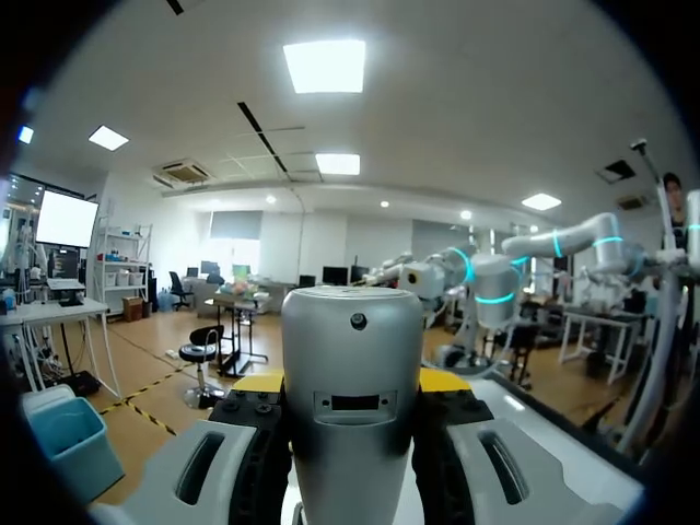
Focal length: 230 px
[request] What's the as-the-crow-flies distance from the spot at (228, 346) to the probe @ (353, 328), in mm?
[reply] Somewhere around 2936 mm.
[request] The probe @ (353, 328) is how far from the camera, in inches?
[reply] 2.7 in, roughly.
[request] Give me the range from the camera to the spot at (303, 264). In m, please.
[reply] Looks like 4.758 m.
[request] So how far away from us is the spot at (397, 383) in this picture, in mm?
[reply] That's 69 mm.
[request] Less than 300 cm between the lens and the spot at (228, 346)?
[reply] Yes
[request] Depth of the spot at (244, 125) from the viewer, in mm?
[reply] Around 1982 mm.
